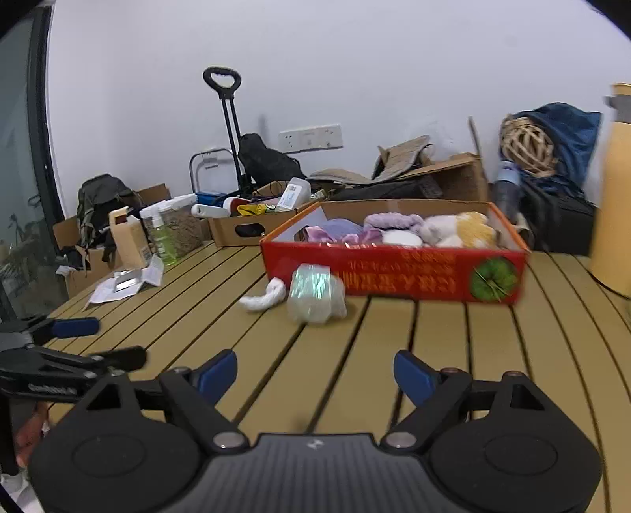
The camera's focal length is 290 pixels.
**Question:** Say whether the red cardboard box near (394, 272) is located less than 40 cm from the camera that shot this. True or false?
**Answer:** True.

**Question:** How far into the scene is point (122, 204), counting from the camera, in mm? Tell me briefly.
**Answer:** Point (122, 204) lies at roughly 1288 mm from the camera.

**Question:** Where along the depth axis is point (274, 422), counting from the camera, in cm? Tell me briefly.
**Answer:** The z-distance from the camera to point (274, 422) is 21.1 cm.

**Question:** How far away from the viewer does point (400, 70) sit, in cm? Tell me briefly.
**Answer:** The z-distance from the camera to point (400, 70) is 78.3 cm.

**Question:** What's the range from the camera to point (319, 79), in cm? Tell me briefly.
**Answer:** Point (319, 79) sits 89.6 cm from the camera.

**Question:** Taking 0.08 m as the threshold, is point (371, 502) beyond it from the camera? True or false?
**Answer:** False.

